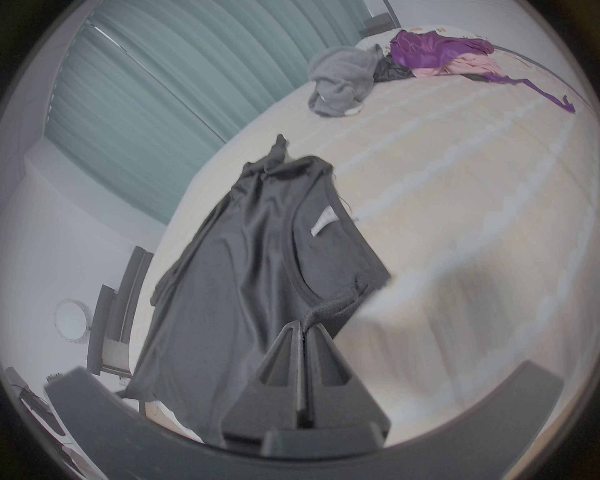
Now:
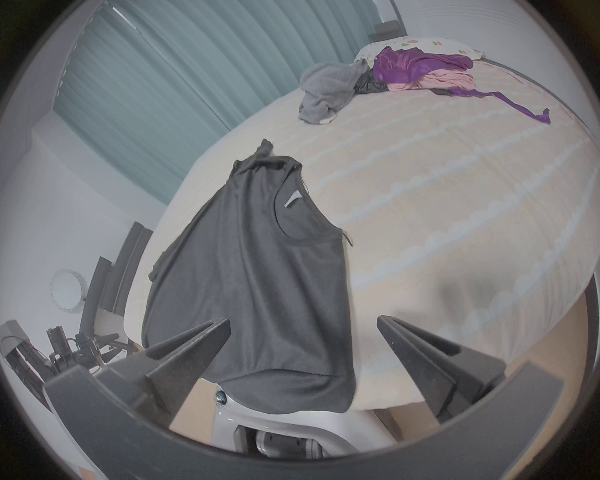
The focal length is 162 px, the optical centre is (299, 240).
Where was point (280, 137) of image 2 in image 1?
[292, 137]
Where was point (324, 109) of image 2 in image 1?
[350, 96]
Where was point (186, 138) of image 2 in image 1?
[180, 156]
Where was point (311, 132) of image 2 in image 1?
[337, 126]
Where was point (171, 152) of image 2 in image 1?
[167, 171]
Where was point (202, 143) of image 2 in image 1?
[197, 159]
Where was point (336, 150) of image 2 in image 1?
[390, 145]
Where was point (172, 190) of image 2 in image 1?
[172, 210]
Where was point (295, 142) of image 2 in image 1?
[318, 140]
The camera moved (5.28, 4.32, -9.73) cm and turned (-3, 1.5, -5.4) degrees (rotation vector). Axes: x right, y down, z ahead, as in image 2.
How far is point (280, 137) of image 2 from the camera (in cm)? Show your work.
In image 1: (292, 137)
Lens distortion: too large to triangulate
Depth ≈ 41.3 cm
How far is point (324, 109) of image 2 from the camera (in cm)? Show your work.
In image 1: (350, 96)
Lens distortion: too large to triangulate
Depth ≈ 30.9 cm
